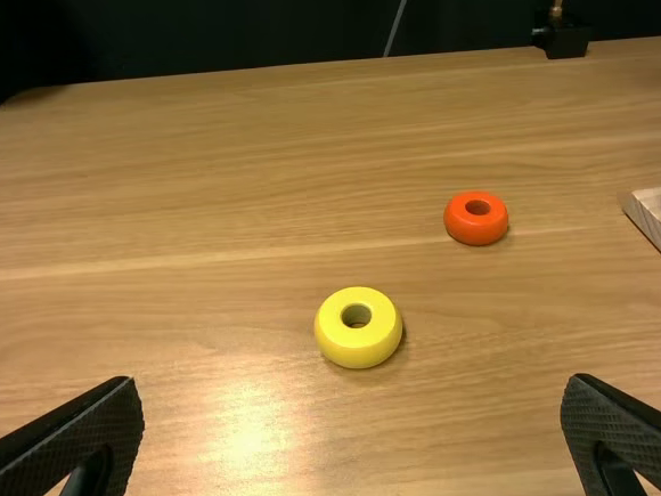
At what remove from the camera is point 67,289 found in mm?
305

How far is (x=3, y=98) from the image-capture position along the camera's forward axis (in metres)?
0.570

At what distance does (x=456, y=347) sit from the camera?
0.798ft

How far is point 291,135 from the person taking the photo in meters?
0.436

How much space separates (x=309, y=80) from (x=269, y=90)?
0.050 meters

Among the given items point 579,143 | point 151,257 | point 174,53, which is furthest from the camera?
point 174,53

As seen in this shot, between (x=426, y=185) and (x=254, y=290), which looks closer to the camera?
(x=254, y=290)

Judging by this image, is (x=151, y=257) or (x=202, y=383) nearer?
(x=202, y=383)

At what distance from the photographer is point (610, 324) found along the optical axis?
0.802 feet

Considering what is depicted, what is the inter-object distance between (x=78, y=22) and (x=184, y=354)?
51.0 centimetres

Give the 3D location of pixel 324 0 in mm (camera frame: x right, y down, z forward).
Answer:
(-8, -311, 558)

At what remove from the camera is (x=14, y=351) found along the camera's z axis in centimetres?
26.9

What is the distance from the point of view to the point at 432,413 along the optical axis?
0.217 metres

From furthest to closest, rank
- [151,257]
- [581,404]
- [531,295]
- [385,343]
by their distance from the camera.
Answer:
1. [151,257]
2. [531,295]
3. [385,343]
4. [581,404]

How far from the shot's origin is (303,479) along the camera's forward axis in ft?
0.656

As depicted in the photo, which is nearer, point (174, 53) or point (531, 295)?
point (531, 295)

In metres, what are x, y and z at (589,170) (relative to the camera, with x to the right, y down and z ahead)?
(0.212, -0.063, 0.354)

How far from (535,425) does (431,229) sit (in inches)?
5.89

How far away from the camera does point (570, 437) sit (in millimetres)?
78

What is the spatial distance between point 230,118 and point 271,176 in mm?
129

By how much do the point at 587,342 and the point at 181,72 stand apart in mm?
582

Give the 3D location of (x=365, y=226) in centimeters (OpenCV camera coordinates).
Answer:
(2.6, -1.6, 32.6)

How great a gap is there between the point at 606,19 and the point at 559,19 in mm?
137
